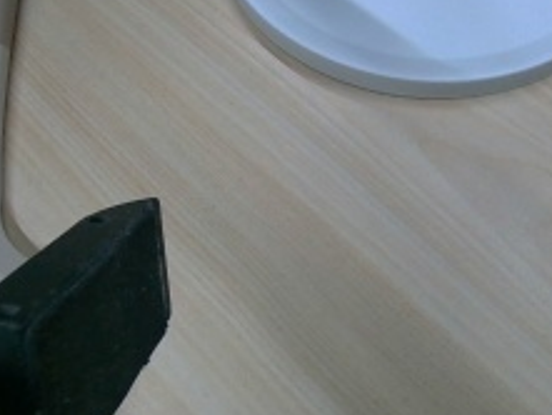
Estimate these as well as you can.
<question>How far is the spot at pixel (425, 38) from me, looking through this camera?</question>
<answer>22.3 cm</answer>
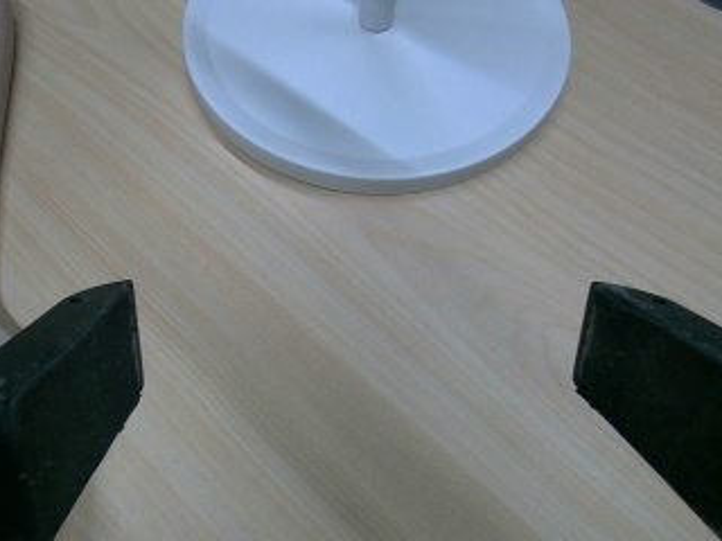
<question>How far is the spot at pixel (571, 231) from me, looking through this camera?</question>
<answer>23.8 cm</answer>
